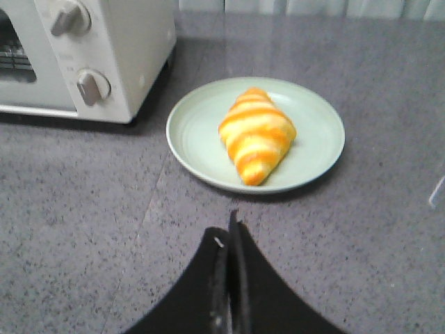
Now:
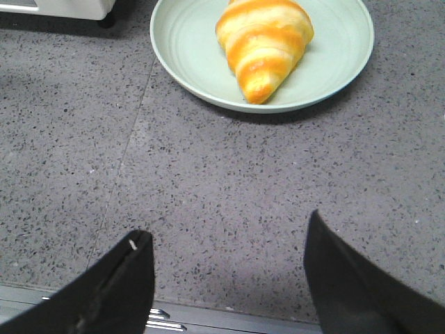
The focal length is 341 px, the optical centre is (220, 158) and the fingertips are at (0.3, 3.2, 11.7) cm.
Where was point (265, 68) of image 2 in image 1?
[258, 158]
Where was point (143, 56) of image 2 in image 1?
[159, 149]
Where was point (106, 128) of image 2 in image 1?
[125, 206]
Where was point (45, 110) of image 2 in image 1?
[75, 192]
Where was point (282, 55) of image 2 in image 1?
[271, 149]
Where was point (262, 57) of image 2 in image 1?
[255, 150]
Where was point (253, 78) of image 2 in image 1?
[248, 166]
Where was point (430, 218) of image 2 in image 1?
[403, 283]
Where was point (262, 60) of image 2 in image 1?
[255, 152]
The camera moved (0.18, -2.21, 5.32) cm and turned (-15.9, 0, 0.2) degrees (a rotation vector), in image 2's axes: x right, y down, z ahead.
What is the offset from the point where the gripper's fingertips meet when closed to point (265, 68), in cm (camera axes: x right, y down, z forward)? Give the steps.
Same point in image 1: (258, 158)
Lens distortion: small
Corrected for the turn = (258, 158) rotated by (15.9, 0, -0.2) degrees = (259, 61)
Parallax in y = 61 - 68 = -7 px, too small to triangulate
Depth by eye ≈ 27.2 cm
Right of the camera = (x - centre x) × depth / focal length = (265 - 220) × 27.2 / 341 = 3.6 cm
Down from the camera = (y - centre y) × depth / focal length = (68 - 158) × 27.2 / 341 = -7.2 cm
Offset = (right, down, depth) - fingertips = (3.6, -7.2, 27.2) - (0.3, 3.2, 11.7) = (3.3, -10.4, 15.5) cm
Between the fingers? no
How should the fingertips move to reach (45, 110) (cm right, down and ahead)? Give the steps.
Same point in image 1: (75, 192)
Lens distortion: small
Corrected for the turn = (75, 192) rotated by (15.9, 0, -0.2) degrees = (73, 97)
Parallax in x = 73 - 45 = 28 px
Pixels from centre = 73 - 220 = -147 px
Depth = (focal length × move right - pixels from centre × move ahead) / parallax = (341 × 0.18 - (-147) × 5.32) / 28 = (61.38 - (-782.04)) / 28 = 843.42 / 28 = 30.1 cm
Right of the camera ≈ -15.2 cm
Down from the camera ≈ -4.2 cm
Offset = (right, down, depth) - fingertips = (-15.2, -4.2, 30.1) - (0.3, 3.2, 11.7) = (-15.5, -7.4, 18.4) cm
Between the fingers? no
